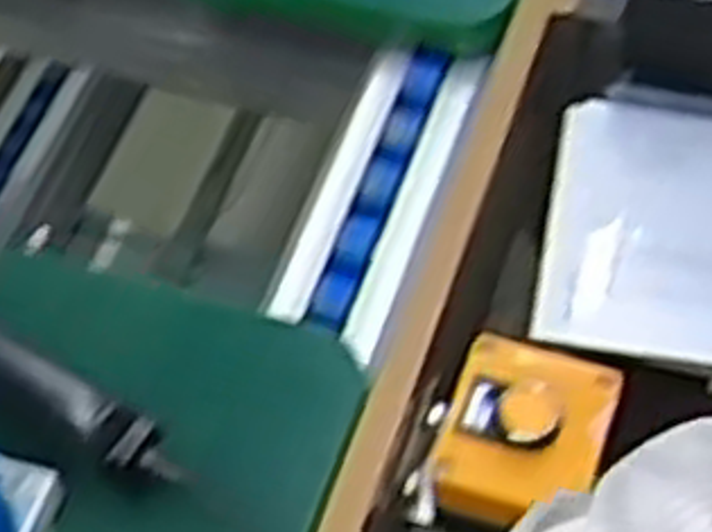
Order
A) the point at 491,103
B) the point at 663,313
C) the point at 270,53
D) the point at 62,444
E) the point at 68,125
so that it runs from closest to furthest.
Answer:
the point at 62,444 → the point at 663,313 → the point at 491,103 → the point at 270,53 → the point at 68,125

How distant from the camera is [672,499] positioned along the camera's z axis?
49.3 centimetres

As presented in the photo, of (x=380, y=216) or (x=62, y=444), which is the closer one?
(x=62, y=444)

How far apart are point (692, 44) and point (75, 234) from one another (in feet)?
2.325

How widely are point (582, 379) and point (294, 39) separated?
35.1 centimetres

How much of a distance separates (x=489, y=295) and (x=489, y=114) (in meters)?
0.251

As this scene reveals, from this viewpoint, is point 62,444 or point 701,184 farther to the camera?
point 701,184

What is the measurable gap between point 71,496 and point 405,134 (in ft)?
0.914

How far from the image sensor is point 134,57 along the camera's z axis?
104.0 centimetres

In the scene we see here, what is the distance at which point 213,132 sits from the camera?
4.325 ft

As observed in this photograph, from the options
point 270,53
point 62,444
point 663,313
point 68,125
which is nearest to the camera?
point 62,444

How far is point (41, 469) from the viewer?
67.4cm

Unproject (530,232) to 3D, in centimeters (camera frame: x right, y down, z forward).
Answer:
(12.1, -2.4, 105.2)

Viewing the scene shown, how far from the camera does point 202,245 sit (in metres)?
1.381

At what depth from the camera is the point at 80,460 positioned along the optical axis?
671mm

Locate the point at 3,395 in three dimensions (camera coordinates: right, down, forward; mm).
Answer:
(-156, 57, 679)

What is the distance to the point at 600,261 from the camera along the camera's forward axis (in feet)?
2.569

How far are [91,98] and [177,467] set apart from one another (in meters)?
0.654

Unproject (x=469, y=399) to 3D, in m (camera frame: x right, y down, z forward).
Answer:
(0.053, 0.062, 0.708)

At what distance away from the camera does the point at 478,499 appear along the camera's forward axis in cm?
68.8

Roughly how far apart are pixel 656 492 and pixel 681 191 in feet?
1.086

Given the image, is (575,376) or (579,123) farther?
(579,123)

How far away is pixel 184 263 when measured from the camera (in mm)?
1380
